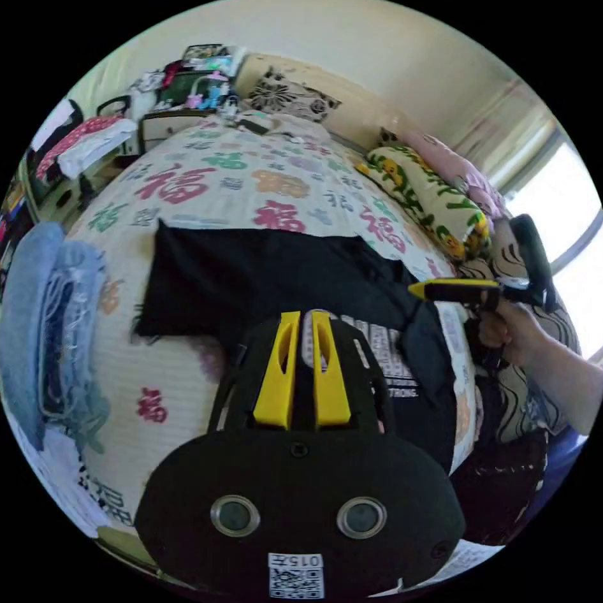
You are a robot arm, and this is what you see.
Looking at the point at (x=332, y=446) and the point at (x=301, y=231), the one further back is the point at (x=301, y=231).
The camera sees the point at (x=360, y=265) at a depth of 40.2cm.
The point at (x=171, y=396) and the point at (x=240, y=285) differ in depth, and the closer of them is the point at (x=171, y=396).
